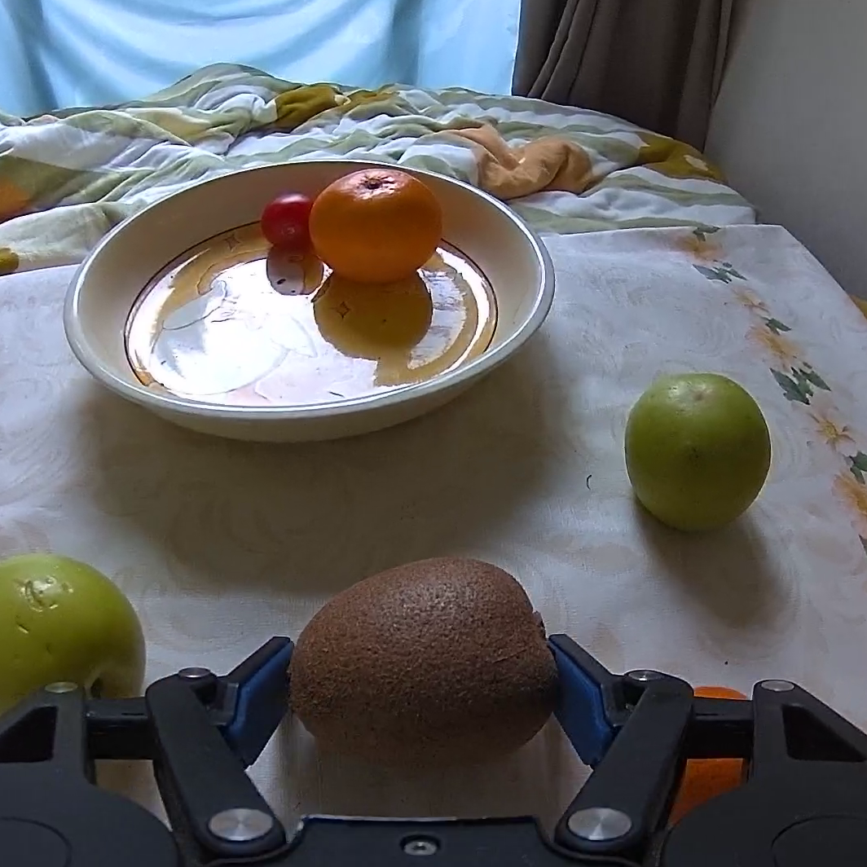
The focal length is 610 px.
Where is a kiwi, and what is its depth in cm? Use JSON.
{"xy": [427, 664], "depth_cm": 11.8}
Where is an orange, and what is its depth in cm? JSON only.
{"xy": [377, 223], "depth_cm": 22.6}
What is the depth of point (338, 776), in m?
0.144
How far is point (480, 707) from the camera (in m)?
0.117
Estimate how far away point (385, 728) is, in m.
0.118
